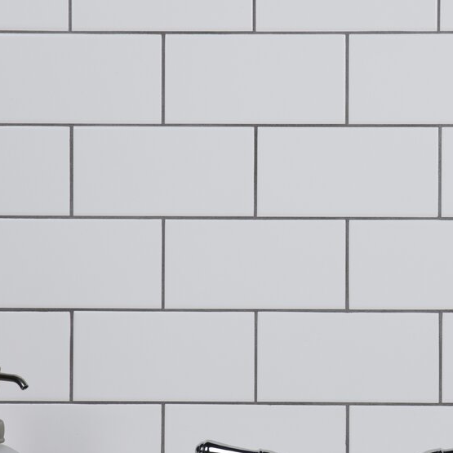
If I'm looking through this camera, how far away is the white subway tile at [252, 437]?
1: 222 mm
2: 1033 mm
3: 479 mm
2: 1033 mm

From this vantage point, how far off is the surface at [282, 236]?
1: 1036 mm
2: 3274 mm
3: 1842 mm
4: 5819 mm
1: 1036 mm

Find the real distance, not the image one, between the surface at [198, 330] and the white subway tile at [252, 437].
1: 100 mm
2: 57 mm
1: 100 mm

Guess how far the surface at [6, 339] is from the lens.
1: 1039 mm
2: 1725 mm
1: 1039 mm

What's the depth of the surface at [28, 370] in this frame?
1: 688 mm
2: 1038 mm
2: 1038 mm

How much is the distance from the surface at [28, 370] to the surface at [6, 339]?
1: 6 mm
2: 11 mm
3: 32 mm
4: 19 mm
3: 32 mm

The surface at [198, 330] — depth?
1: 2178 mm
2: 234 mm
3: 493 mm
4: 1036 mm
4: 1036 mm

